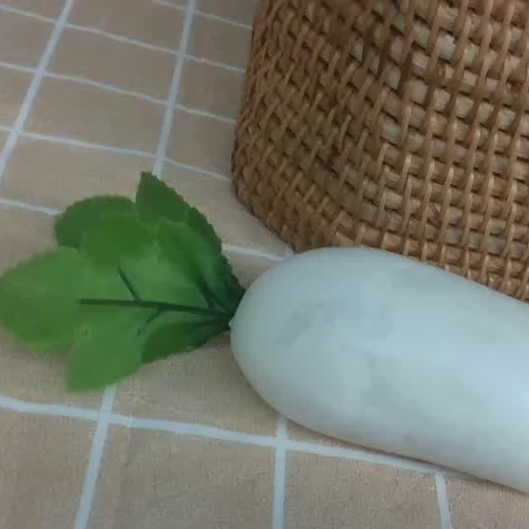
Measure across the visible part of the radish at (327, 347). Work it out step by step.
Actual size: about 5.1 cm
Opposite edges: (310, 427), (350, 249)
Size in the image = sqrt((350 - 310)^2 + (427 - 249)^2) = 182 px
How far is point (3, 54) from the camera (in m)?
0.34
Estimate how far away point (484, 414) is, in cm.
22.7
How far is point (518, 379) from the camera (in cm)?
23.1
